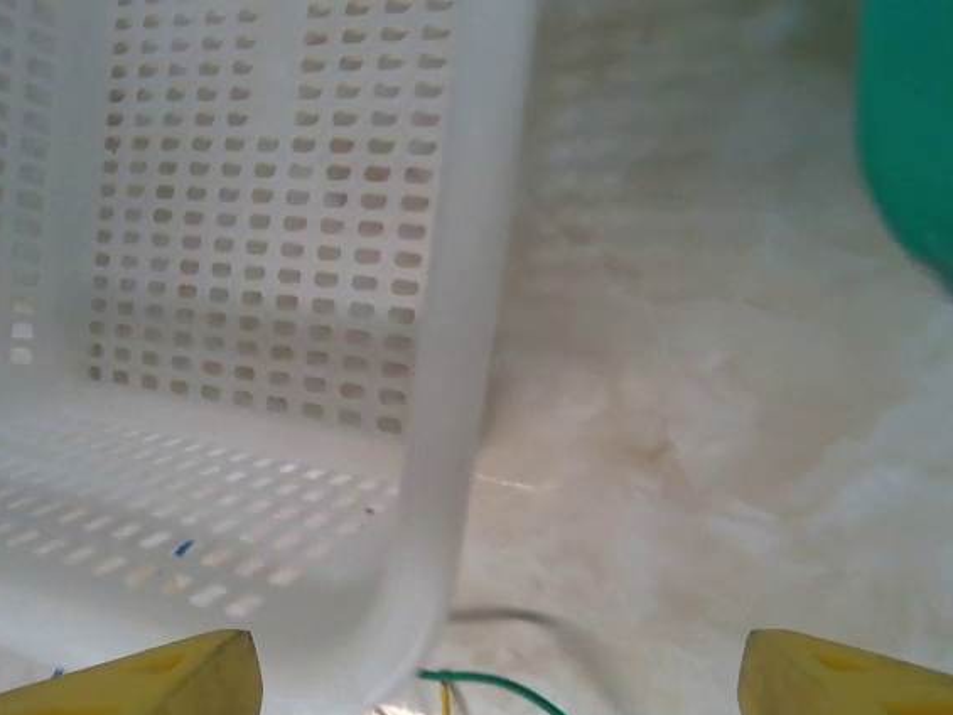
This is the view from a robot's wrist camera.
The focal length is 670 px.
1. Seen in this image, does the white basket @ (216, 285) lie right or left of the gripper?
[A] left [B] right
A
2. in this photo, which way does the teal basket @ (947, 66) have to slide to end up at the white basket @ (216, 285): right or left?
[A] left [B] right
A
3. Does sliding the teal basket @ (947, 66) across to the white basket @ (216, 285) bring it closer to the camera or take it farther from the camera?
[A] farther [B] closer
A
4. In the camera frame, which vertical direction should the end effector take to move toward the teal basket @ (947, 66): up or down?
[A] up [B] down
A
